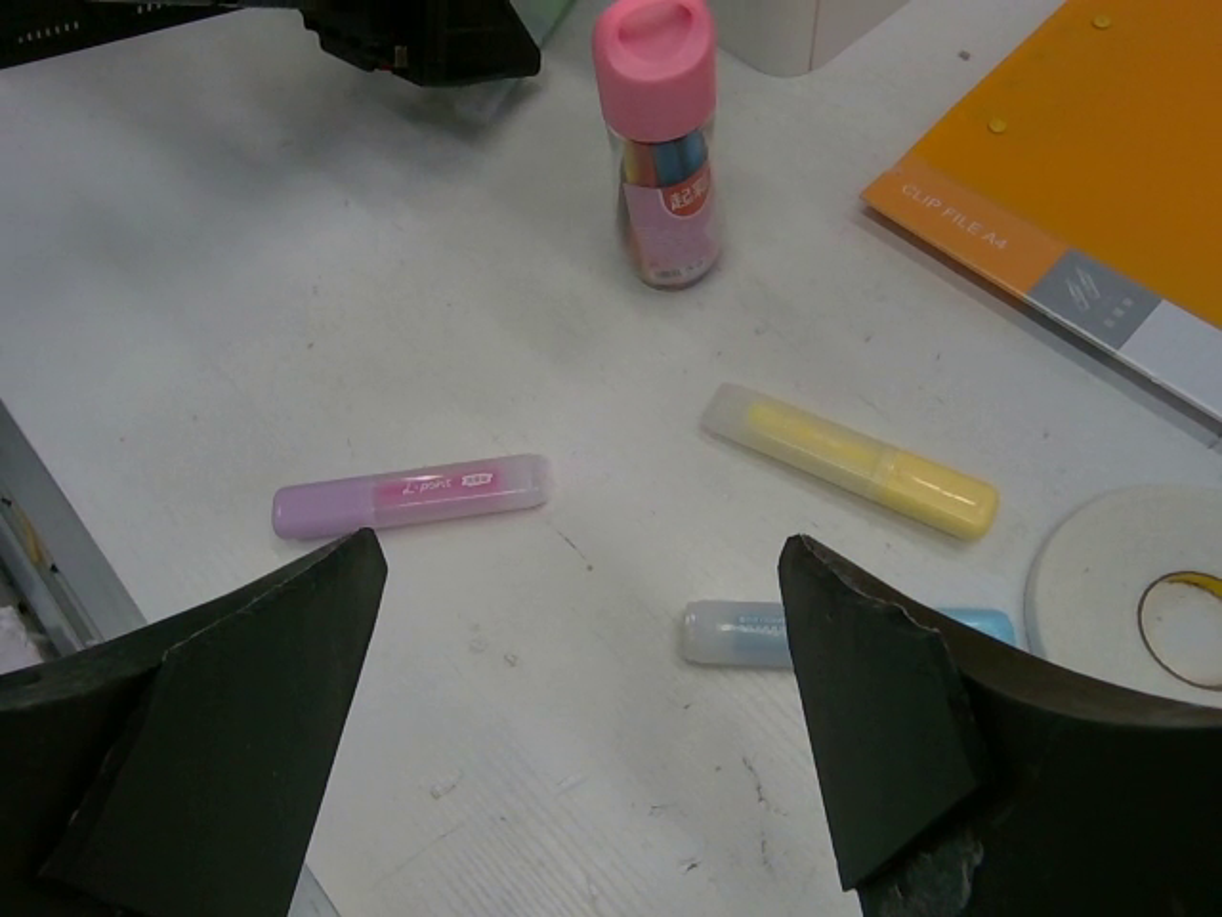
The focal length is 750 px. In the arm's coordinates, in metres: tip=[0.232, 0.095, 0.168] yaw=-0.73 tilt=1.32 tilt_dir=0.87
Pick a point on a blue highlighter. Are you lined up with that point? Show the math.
Blue highlighter: at (764, 629)
Where the gripper would land if lowered straight down: (640, 678)
Error right in the picture ~ 0.048 m
Error up in the picture ~ 0.017 m
Picture right, in the arm's axes = (cos(yaw), sin(yaw)) = (cos(-0.73), sin(-0.73)) = (0.745, -0.667)
Picture up, in the arm's axes = (-sin(yaw), cos(yaw)) = (0.667, 0.745)
Move = error right * picture right + error up * picture up = 0.048 * (0.745, -0.667) + 0.017 * (0.667, 0.745) = (0.047, -0.019) m
Goal = tip + move = (0.232, 0.095) + (0.047, -0.019) = (0.279, 0.076) m
Distance to move = sqrt(0.047**2 + (-0.019)**2) = 0.051 m
Lined up (within 0.02 m)? 0.051 >= 0.02, so no
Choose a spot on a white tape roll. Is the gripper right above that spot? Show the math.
White tape roll: at (1138, 593)
Where the gripper would land if lowered straight down: (640, 678)
Error right in the picture ~ 0.183 m
Error up in the picture ~ 0.026 m
Picture right, in the arm's axes = (cos(yaw), sin(yaw)) = (cos(-0.73), sin(-0.73)) = (0.745, -0.667)
Picture up, in the arm's axes = (-sin(yaw), cos(yaw)) = (0.667, 0.745)
Move = error right * picture right + error up * picture up = 0.183 * (0.745, -0.667) + 0.026 * (0.667, 0.745) = (0.154, -0.103) m
Goal = tip + move = (0.232, 0.095) + (0.154, -0.103) = (0.386, -0.008) m
Distance to move = sqrt(0.154**2 + (-0.103)**2) = 0.185 m
Lined up (within 0.02 m)? 0.185 >= 0.02, so no
